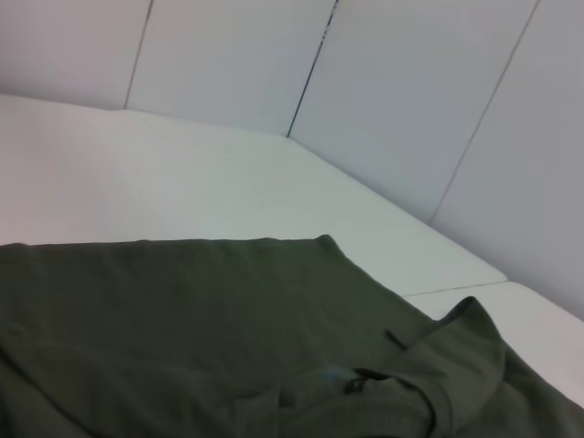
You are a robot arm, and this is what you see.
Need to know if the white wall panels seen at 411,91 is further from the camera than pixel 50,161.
Yes.

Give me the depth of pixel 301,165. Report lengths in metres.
1.078 m.

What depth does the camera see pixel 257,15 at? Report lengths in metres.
1.062 m.

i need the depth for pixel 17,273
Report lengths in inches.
17.4 in.

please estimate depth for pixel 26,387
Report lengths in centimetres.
32.3 cm.

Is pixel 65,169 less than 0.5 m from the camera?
No.

